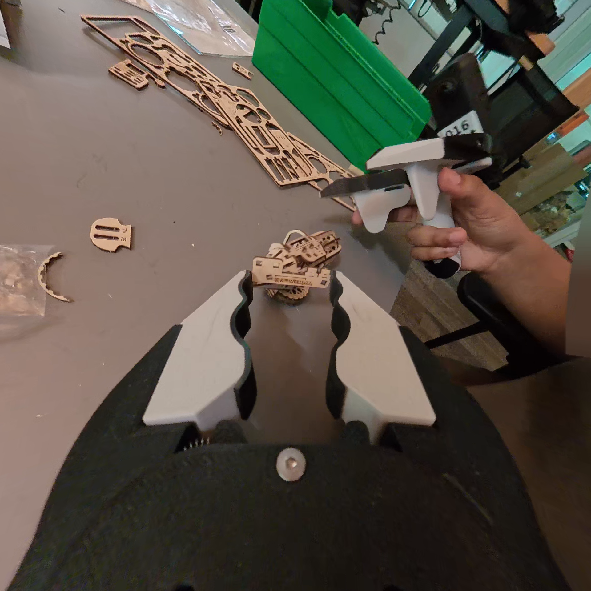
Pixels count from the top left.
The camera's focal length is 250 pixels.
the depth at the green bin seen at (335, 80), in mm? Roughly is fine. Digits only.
358

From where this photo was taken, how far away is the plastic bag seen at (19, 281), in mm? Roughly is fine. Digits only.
133

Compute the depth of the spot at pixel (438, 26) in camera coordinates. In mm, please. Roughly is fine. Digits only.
4677

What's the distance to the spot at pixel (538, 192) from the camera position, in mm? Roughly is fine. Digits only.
3214

